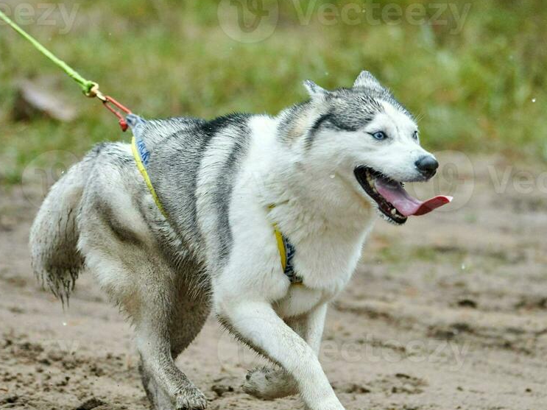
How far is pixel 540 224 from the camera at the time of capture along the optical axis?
1623 centimetres

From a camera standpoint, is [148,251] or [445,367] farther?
[445,367]

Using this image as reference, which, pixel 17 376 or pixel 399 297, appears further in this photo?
pixel 399 297

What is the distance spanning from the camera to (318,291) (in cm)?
854

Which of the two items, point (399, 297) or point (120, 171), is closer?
point (120, 171)

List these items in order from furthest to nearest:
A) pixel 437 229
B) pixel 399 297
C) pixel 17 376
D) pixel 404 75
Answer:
1. pixel 404 75
2. pixel 437 229
3. pixel 399 297
4. pixel 17 376

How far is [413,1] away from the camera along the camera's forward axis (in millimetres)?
29276

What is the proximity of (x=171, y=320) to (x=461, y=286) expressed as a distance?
15.1 ft

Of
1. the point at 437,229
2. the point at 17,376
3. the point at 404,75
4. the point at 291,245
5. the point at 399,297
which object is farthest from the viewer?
the point at 404,75

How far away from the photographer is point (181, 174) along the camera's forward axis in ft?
30.0

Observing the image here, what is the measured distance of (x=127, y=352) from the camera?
11.2 metres

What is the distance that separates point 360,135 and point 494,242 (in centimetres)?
740

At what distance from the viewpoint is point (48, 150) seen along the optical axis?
1823 centimetres

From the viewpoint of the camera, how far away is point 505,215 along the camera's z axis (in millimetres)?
16653

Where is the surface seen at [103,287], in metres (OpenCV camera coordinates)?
(-0.71, 0.34, 9.11)

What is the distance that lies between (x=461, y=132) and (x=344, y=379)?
364 inches

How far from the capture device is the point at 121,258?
9.15 meters

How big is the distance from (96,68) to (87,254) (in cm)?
1371

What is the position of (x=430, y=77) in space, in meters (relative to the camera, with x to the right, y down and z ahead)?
(1.55, -1.26, 21.69)

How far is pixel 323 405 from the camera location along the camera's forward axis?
25.8ft

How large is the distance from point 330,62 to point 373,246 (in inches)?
300

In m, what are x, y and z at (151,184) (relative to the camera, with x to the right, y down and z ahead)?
(-0.51, -0.09, 9.22)

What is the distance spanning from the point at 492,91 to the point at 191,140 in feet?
39.9
